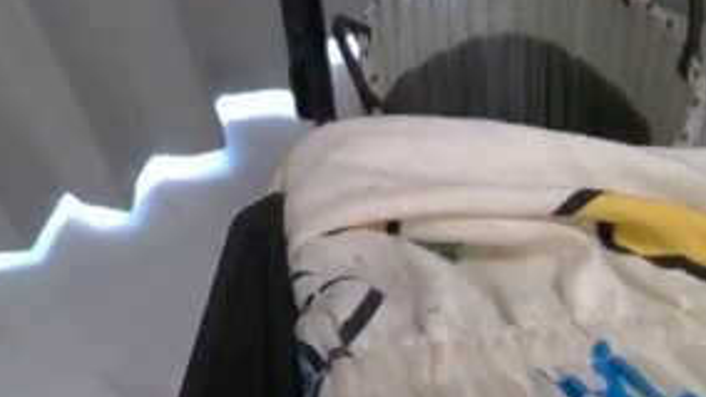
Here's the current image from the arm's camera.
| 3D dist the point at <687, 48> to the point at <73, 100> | 0.86 m |
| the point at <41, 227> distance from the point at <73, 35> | 0.34 m |
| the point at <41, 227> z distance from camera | 1.33 m |
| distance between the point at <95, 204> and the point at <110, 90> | 0.20 m |
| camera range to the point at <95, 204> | 1.37 m |
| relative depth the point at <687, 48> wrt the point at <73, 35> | -0.35 m |
